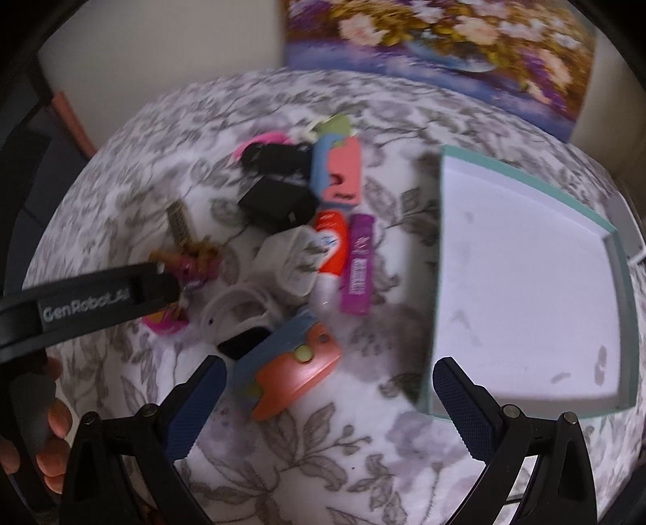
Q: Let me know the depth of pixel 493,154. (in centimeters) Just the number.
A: 23.1
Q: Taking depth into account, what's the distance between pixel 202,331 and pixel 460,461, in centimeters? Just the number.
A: 21.3
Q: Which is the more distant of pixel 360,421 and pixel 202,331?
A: pixel 202,331
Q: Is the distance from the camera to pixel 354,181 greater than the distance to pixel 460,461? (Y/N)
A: Y
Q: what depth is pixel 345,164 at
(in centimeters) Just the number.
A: 19.2
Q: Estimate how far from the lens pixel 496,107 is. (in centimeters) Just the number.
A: 28.7
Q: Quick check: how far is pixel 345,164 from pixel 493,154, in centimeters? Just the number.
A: 21.1
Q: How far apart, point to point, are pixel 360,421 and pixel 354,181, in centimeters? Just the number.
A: 18.0
